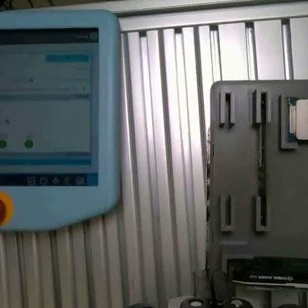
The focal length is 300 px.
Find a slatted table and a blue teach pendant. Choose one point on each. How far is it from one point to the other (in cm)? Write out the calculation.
Slatted table: pixel (164, 171), depth: about 33.8 cm
Blue teach pendant: pixel (20, 118), depth: about 31.1 cm
Gap in the image plane: about 16.0 cm
Depth gap = 33.8 - 31.1 = 2.7 cm
Total distance = sqrt(gap in the image plane^2 + depth gap^2) = sqrt(16.0^2 + 2.7^2) = 16.2 cm
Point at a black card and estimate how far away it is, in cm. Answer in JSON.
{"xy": [285, 270], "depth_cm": 26.0}
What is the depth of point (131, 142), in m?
0.340
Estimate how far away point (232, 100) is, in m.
0.298
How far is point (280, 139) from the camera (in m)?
0.318
